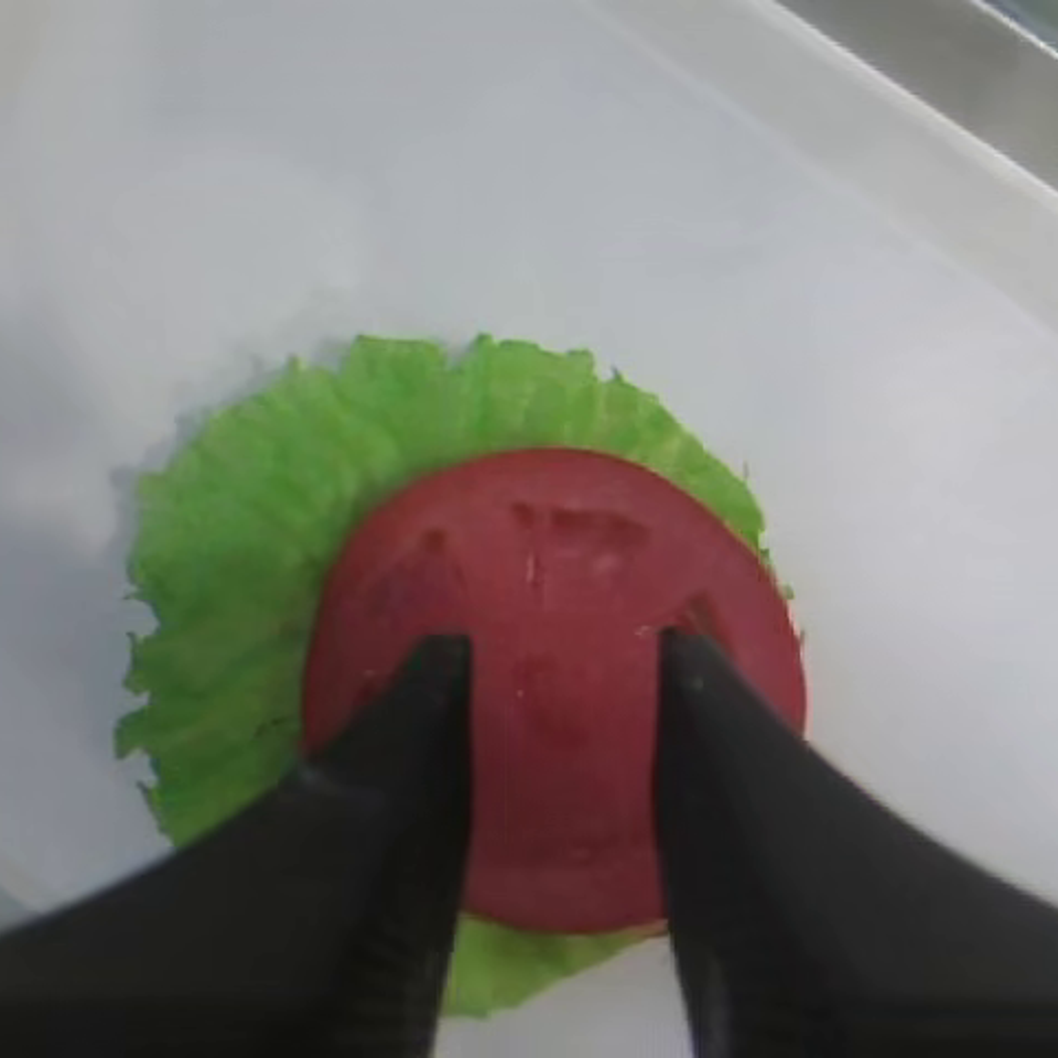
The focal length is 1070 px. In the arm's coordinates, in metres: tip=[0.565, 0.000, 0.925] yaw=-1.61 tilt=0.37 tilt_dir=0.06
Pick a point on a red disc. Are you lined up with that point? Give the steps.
Red disc: at (552, 574)
Spot straight below the gripper: (576, 642)
Gap right in the picture ≈ -0.004 m
Gap up in the picture ≈ 0.012 m
Picture right, in the arm's axes = (cos(yaw), sin(yaw)) = (cos(-1.61), sin(-1.61)) = (-0.039, -0.999)
Picture up, in the arm's axes = (-sin(yaw), cos(yaw)) = (0.999, -0.039)
Move = gap right · picture right + gap up · picture up = -0.004 · (-0.039, -0.999) + 0.012 · (0.999, -0.039) = (0.012, 0.004) m
Target = tip + move = (0.565, 0.000) + (0.012, 0.004) = (0.577, 0.004) m
Length of the move = √(0.012² + 0.004²) = 0.013 m
Lined up (within 0.02 m)? 0.013 < 0.02, so yes
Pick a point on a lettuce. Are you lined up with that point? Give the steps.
Lettuce: at (219, 560)
Spot straight below the gripper: (576, 642)
Gap right in the picture ≈ -0.063 m
Gap up in the picture ≈ 0.013 m
Picture right, in the arm's axes = (cos(yaw), sin(yaw)) = (cos(-1.61), sin(-1.61)) = (-0.039, -0.999)
Picture up, in the arm's axes = (-sin(yaw), cos(yaw)) = (0.999, -0.039)
Move = gap right · picture right + gap up · picture up = -0.063 · (-0.039, -0.999) + 0.013 · (0.999, -0.039) = (0.015, 0.062) m
Target = tip + move = (0.565, 0.000) + (0.015, 0.062) = (0.580, 0.062) m
Length of the move = √(0.015² + 0.062²) = 0.064 m
Lined up (within 0.02 m)? 0.064 ≥ 0.02, so no
